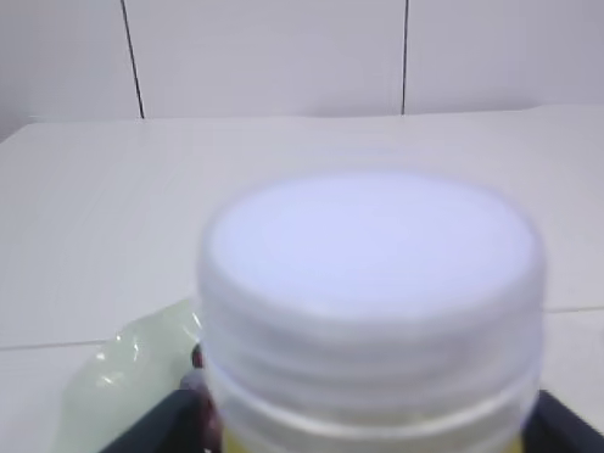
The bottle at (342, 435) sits 5 centimeters from the gripper's fingertips.
